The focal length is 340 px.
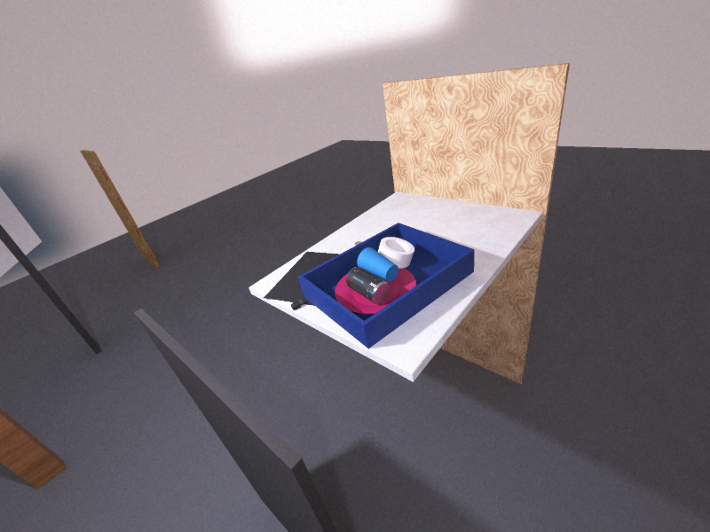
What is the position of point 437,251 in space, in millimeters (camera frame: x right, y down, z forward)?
(253, -45, 1045)

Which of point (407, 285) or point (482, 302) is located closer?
point (407, 285)

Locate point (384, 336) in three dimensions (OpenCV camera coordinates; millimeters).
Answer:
(72, 170, 818)

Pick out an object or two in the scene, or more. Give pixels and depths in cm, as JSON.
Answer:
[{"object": "cup", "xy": [377, 264], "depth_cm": 93.7}, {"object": "can", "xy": [368, 285], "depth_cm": 89.4}]

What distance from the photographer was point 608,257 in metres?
2.398

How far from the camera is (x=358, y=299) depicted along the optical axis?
3.109 feet

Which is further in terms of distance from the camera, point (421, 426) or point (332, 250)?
point (421, 426)

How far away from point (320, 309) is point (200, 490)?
121.6 centimetres

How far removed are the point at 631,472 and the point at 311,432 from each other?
1.324 m

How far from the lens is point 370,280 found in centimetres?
90.0

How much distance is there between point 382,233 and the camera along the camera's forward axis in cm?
110.8

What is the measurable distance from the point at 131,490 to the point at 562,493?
6.072ft

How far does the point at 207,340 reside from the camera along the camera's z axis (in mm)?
2385

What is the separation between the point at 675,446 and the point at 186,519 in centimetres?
201.9

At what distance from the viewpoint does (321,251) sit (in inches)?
48.41

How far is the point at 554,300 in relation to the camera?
2.140 m

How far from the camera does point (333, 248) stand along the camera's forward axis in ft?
4.041

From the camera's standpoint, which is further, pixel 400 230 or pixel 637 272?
pixel 637 272
